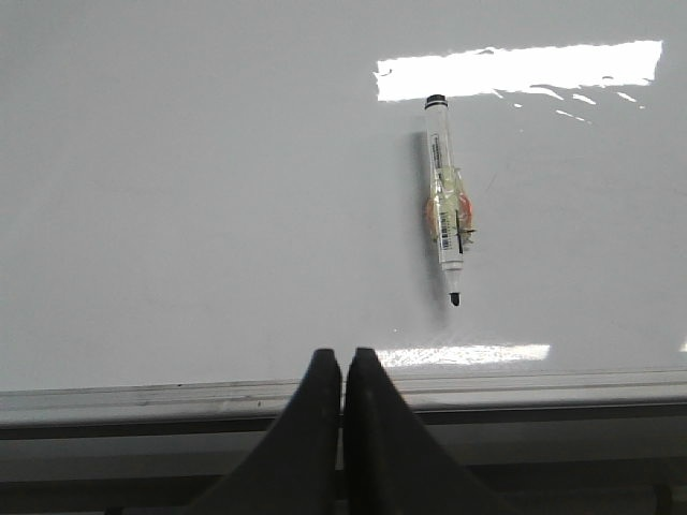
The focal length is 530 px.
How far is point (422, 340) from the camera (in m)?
0.326
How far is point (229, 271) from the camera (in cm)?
33.5
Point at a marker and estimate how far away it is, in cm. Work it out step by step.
Pixel: (447, 195)
Edges: (434, 94), (460, 275)
Size in pixels = sqrt((460 - 434)**2 + (275 - 94)**2) = 183 px
Physical size ~ 12.4 cm
Distance from the camera = focal length * physical size / size in pixels = 530 * 12.4 / 183 = 35.9 cm
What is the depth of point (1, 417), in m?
0.304
